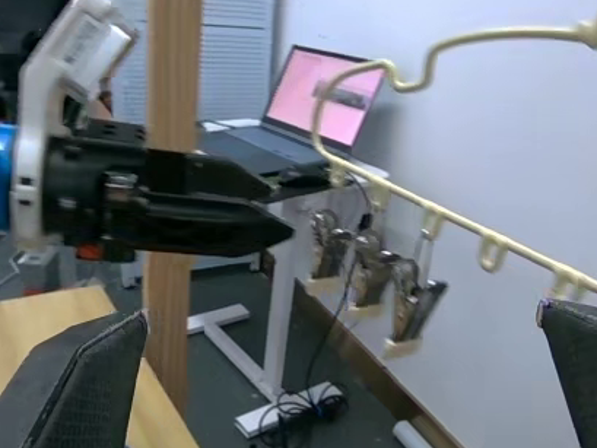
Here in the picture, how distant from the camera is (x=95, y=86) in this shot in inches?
9.56

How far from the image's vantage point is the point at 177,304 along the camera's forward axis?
1.847 feet

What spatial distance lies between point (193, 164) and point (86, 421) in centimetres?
19.9

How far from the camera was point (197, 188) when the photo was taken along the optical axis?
0.876 feet

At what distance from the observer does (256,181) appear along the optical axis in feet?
0.93

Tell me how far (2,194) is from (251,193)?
0.11 meters

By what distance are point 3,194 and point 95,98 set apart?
56 millimetres

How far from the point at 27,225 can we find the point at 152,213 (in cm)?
5.3

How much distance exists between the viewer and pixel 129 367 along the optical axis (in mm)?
94

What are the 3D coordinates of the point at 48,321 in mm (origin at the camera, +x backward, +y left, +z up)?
(-597, 264, -104)

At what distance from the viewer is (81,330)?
0.09 m

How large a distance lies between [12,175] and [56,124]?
0.03m

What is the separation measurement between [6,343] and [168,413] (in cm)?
19.6

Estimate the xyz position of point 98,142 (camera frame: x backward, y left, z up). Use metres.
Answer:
(-0.249, 0.087, 0.035)

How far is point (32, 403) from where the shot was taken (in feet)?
0.22

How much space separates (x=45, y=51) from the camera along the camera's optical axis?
23.4 cm

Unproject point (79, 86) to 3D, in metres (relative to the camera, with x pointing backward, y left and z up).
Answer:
(-0.240, 0.091, 0.057)

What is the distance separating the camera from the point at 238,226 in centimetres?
25.2
